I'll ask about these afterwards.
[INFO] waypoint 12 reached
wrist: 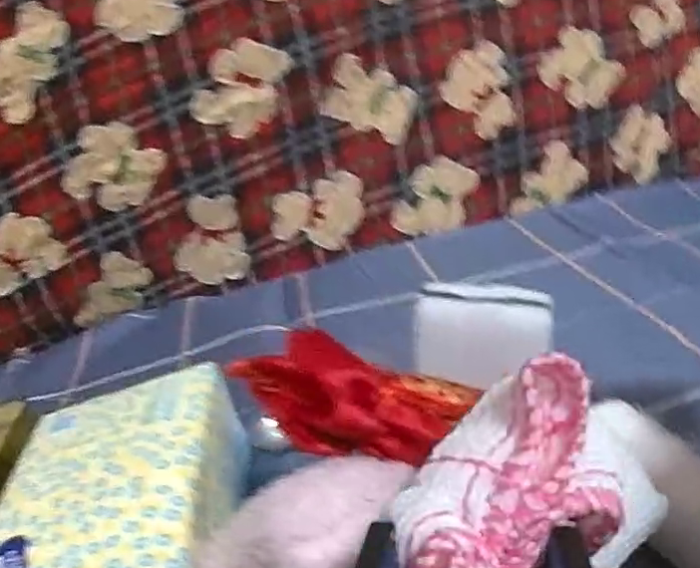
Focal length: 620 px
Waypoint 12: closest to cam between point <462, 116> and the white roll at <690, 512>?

The white roll at <690, 512>

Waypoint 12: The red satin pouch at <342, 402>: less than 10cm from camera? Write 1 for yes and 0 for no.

0

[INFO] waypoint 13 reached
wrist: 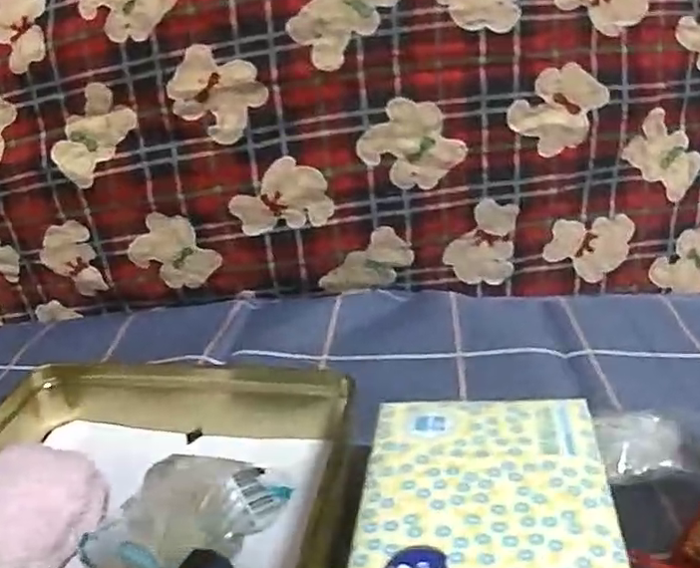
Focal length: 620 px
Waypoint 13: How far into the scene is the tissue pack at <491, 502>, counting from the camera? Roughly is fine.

19cm

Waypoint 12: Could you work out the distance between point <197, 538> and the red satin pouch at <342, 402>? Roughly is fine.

6cm

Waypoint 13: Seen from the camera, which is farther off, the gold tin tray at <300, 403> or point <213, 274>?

Point <213, 274>

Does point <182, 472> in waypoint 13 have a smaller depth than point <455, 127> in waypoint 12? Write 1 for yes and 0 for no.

1

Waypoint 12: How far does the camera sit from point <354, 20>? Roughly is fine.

43cm

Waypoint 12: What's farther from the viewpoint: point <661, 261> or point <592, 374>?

Point <661, 261>

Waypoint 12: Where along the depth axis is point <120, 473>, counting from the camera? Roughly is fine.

19cm

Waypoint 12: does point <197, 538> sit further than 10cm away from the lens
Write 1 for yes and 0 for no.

1

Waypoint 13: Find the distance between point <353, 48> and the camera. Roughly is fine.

40cm

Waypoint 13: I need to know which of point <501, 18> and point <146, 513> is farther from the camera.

Point <501, 18>

